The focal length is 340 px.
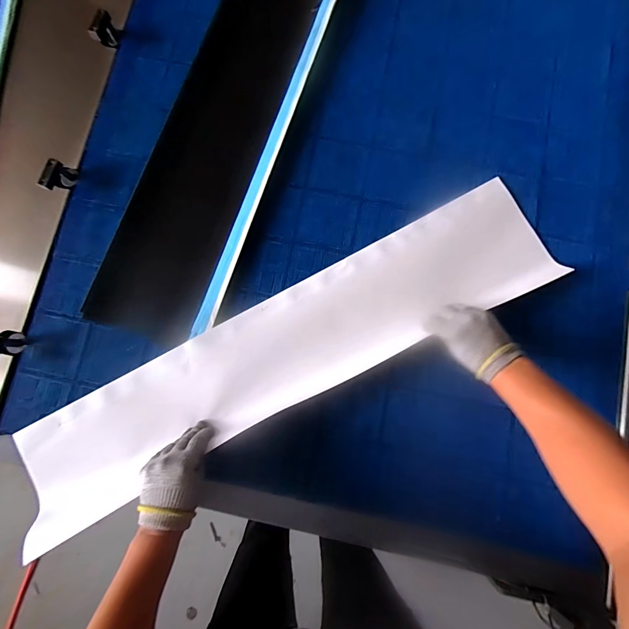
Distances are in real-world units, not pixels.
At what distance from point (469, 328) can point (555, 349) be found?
9.80 inches

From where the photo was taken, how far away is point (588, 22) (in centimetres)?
62.5

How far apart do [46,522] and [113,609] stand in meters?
0.195

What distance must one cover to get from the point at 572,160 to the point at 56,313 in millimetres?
912

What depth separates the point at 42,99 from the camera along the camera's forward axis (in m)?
0.649

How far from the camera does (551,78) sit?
614mm

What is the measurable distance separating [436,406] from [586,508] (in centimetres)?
23.2

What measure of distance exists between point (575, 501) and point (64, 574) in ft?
4.593

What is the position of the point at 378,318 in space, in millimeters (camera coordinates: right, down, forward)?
(102, 7, 534)

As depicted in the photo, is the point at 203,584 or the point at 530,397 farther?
the point at 203,584

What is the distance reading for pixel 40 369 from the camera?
51.3cm

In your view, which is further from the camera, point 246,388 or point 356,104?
point 356,104

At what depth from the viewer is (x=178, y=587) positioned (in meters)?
1.029

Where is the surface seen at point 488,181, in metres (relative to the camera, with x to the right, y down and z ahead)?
(0.300, -0.231, 0.581)

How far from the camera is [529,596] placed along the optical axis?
47.5 cm

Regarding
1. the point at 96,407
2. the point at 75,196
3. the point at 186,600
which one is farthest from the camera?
the point at 186,600

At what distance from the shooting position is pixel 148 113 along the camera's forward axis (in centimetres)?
61.6

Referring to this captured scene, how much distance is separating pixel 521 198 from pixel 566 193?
84 mm

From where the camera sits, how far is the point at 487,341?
1.478ft

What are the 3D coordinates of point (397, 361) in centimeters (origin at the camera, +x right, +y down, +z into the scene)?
(13.0, 7.4, 53.1)

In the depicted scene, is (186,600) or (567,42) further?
(186,600)

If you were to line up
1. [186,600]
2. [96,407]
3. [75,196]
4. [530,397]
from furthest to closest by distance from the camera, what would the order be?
[186,600], [75,196], [96,407], [530,397]

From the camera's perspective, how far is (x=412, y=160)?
58.3cm
